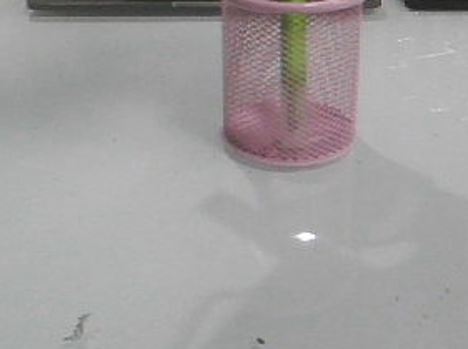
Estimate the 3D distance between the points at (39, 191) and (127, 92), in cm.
13.4
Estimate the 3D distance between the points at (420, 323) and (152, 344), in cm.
11.3
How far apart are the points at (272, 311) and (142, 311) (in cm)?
5.7
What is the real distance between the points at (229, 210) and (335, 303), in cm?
9.0
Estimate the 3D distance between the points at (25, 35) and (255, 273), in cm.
36.0
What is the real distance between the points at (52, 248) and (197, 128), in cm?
14.4
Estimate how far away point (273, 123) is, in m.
0.450
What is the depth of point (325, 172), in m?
0.460
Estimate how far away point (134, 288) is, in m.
0.371
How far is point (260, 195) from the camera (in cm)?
44.4
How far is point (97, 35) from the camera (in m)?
0.663
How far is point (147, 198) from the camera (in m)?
0.441
